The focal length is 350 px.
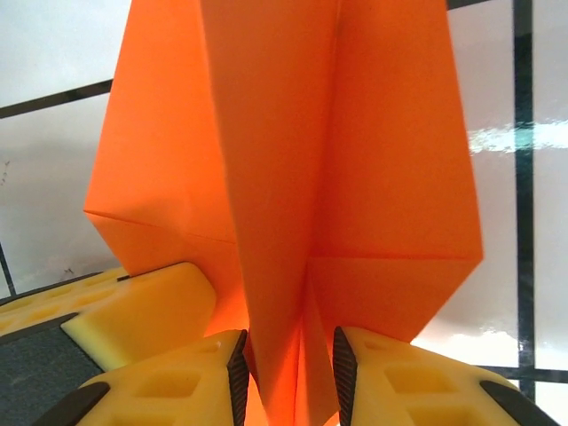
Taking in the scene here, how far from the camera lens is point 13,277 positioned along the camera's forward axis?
15.6cm

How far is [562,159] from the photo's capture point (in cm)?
8.4

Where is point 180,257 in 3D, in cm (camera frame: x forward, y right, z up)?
(10.7, -3.2, -1.3)

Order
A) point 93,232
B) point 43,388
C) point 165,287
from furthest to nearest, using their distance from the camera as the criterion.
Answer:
1. point 93,232
2. point 165,287
3. point 43,388

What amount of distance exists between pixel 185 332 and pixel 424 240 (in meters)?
0.07

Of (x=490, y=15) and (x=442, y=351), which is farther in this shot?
(x=442, y=351)

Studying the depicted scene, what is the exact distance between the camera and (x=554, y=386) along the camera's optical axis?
0.10 m

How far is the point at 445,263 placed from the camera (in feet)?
0.29

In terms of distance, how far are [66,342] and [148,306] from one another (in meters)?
0.02

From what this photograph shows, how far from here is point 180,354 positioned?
75 mm

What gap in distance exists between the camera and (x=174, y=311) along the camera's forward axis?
95 mm

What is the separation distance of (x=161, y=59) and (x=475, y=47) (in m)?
0.08

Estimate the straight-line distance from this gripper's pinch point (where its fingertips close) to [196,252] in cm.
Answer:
3.9

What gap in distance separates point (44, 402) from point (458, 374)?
0.09 metres

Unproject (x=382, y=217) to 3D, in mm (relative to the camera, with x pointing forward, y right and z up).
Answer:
(88, 25, 0)

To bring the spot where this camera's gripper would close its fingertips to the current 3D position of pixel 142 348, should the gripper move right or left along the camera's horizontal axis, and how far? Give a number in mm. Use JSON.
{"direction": "left", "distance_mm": 36}

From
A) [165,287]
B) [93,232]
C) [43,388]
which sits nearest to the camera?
[43,388]

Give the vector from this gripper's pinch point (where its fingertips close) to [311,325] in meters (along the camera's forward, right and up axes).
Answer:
(0.006, 0.006, 0.004)

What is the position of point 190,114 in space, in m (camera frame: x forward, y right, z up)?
(0.095, -0.025, 0.028)

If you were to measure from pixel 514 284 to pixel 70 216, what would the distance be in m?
0.15

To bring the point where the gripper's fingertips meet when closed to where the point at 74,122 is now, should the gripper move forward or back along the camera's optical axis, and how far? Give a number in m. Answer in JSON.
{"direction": "forward", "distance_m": 0.033}

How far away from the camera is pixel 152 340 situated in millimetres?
87

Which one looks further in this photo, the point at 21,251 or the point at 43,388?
the point at 21,251

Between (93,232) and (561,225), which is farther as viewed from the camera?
(93,232)

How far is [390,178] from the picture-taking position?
0.281ft

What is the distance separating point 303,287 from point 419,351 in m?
0.03

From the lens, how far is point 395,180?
0.09m
